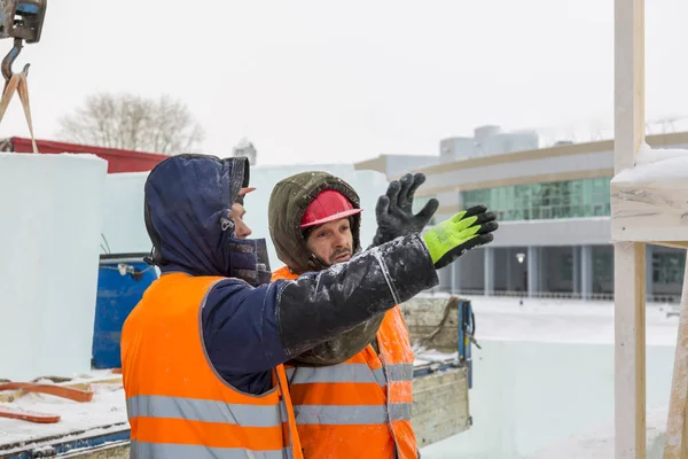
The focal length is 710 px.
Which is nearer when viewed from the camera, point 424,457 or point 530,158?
point 424,457

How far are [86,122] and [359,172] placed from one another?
23.9 metres

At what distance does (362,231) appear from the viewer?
705 cm

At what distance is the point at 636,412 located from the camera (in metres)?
2.47

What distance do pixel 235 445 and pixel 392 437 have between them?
611mm

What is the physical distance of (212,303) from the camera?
4.67 ft

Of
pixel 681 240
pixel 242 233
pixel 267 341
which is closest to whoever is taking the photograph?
pixel 267 341

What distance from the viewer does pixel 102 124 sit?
1121 inches

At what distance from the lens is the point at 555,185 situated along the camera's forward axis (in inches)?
1262

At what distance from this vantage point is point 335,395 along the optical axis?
190 centimetres

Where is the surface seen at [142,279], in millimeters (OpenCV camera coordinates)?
(-1400, 347, 4930)

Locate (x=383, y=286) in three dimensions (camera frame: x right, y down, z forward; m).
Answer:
(0.07, 0.11, 1.33)

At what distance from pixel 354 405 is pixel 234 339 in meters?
0.63

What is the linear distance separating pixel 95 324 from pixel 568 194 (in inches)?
1147

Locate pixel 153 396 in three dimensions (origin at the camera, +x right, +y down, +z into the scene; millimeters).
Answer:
(-402, 352, 1493)

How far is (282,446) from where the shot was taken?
5.04 feet

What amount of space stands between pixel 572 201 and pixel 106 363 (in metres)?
29.1

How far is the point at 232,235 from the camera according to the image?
1580mm

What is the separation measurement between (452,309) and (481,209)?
508 centimetres

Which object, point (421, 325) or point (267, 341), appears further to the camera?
point (421, 325)

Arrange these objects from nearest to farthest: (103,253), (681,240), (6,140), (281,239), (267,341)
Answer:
(267,341) < (281,239) < (681,240) < (103,253) < (6,140)

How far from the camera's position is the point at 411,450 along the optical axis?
1.96 meters

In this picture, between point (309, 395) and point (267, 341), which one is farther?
point (309, 395)
